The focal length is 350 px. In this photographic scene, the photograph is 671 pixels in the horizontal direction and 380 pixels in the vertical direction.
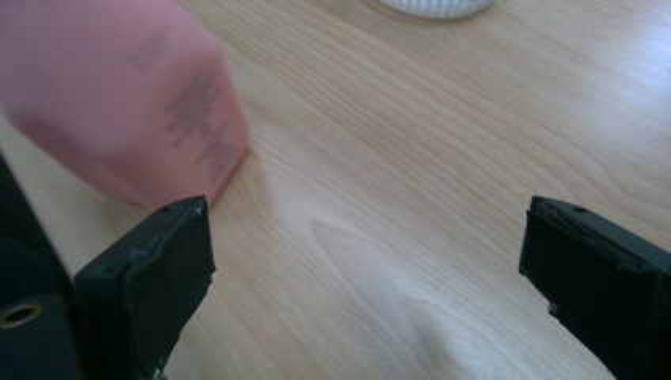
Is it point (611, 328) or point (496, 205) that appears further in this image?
point (496, 205)

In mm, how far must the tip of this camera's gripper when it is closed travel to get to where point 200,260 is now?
52

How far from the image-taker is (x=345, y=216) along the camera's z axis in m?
0.17

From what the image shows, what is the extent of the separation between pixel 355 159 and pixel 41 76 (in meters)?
0.14

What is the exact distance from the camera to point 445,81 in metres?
0.22

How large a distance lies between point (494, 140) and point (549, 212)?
0.12m

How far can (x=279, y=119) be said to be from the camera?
0.21 m

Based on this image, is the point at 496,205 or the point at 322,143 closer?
the point at 496,205

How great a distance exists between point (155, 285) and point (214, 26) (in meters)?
0.26

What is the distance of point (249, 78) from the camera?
23.1cm

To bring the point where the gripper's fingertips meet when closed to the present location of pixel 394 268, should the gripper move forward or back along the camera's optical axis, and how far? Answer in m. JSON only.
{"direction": "forward", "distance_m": 0.046}

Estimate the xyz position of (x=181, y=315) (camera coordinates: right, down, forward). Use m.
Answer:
(-0.034, 0.028, 0.075)

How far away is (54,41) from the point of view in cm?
10.2

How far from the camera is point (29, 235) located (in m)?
0.18

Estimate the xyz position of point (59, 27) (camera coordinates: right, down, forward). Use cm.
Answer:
(-8.1, -4.8, 10.1)

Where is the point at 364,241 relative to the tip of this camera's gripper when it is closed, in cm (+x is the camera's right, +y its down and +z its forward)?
(0.6, 1.8, 5.3)

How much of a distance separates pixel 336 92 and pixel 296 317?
138 millimetres

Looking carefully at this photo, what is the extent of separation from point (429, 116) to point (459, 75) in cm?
4.3

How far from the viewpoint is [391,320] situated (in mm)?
146

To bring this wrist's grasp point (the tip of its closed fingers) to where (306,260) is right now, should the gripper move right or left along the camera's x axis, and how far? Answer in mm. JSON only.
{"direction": "left", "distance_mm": 22}

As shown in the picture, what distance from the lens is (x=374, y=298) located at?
5.96 inches

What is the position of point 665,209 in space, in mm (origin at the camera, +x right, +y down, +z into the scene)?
(162, 10, 167)

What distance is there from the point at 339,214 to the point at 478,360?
0.09 meters

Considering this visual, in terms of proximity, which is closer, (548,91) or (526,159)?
(526,159)

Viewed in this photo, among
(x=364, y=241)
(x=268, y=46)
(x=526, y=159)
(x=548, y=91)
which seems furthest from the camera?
(x=268, y=46)

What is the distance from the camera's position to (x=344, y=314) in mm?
148

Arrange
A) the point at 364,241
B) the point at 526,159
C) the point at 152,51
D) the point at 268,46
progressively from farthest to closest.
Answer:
the point at 268,46 > the point at 526,159 > the point at 364,241 > the point at 152,51
